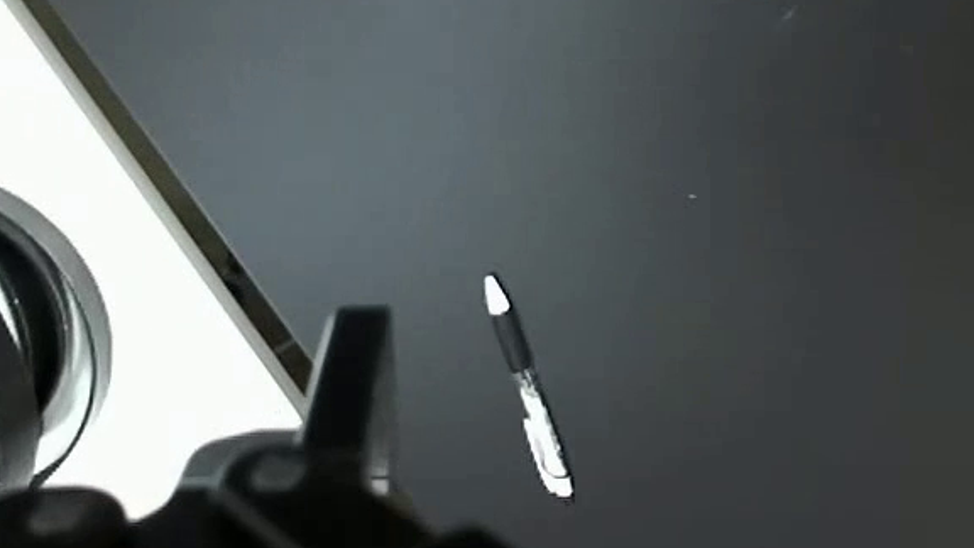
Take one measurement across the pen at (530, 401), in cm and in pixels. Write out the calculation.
Real size ~ 13.4 cm
Opposite edges: (492, 274), (561, 500)
Apparent size = sqrt((561 - 492)**2 + (500 - 274)**2) = 236 px
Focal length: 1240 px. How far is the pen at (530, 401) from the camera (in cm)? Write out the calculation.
Depth = focal length * real size / apparent size = 1240 * 13.4 / 236 = 70.4 cm
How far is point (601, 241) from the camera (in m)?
0.64
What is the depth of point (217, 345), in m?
0.70
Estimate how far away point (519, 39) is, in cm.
61.5
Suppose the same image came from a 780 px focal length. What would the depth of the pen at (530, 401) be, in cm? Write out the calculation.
Depth = focal length * real size / apparent size = 780 * 13.4 / 236 = 44.3 cm
